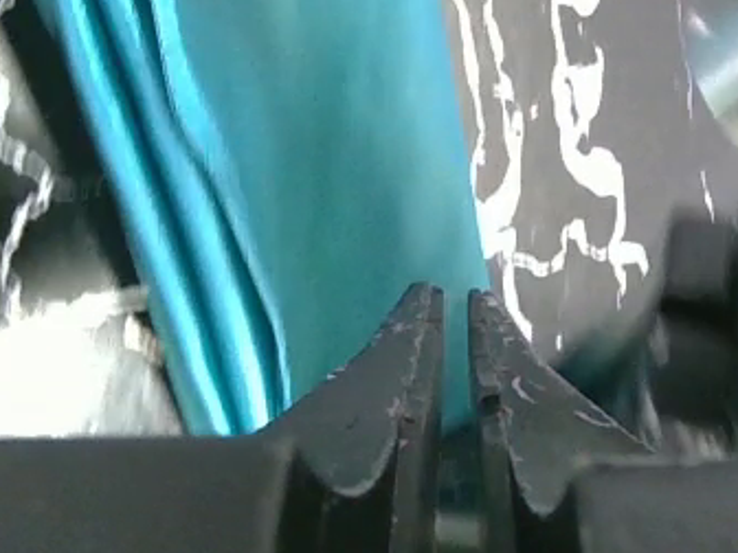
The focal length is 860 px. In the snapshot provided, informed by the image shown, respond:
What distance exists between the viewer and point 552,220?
0.249 m

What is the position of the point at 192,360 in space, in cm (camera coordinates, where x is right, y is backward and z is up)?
(-3.4, -17.7, -1.6)

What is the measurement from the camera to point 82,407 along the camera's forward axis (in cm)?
17.7

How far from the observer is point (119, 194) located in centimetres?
15.9

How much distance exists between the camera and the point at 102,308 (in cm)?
17.3

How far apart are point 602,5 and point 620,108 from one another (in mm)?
34

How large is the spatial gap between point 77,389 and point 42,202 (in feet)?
0.124

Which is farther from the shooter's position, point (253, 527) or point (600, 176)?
point (600, 176)

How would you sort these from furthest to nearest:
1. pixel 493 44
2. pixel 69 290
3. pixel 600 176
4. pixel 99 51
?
pixel 600 176 > pixel 493 44 > pixel 69 290 > pixel 99 51

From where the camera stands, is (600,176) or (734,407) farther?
(600,176)

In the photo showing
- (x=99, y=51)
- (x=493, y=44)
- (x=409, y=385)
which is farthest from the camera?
(x=493, y=44)

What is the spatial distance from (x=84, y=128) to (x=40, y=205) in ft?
0.052

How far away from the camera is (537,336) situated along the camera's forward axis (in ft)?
0.841

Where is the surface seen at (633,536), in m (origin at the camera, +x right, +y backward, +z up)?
(0.010, -0.032, -0.010)

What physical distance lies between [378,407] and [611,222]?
19.6 centimetres

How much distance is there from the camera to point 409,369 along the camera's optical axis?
101 millimetres

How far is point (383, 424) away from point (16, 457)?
51mm

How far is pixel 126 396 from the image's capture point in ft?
0.595

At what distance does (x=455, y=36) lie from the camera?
208 mm

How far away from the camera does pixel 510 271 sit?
24.2 centimetres

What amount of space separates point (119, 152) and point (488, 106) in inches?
4.06

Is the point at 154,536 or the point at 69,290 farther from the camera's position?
the point at 69,290

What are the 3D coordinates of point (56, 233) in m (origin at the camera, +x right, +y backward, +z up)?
(-0.057, -0.164, 0.008)
